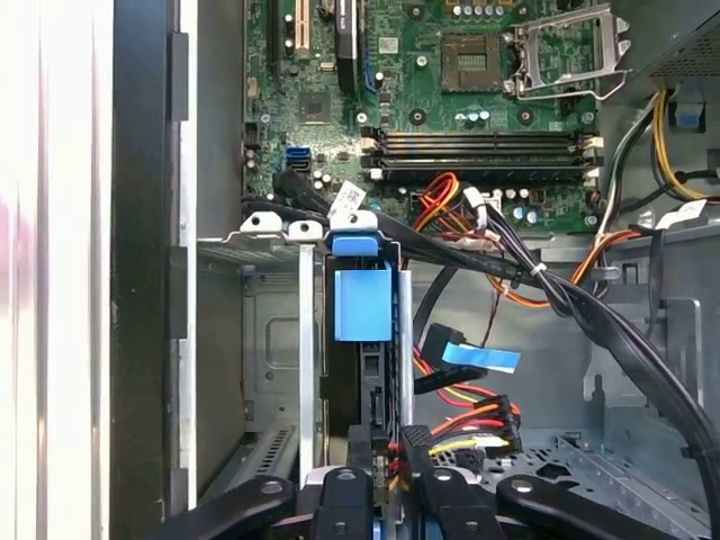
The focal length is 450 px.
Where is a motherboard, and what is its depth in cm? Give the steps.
Pixel: (378, 95)
Edges: (244, 117), (595, 117)
Span in pixels = 595 − 244 = 351 px
Actual span ≈ 24.2 cm
Distance from the camera = focal length × actual span / span in pixels = 450 × 24.2 / 351 = 31.0 cm
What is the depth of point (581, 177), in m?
0.293
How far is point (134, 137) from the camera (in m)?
0.150
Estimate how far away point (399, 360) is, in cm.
17.4
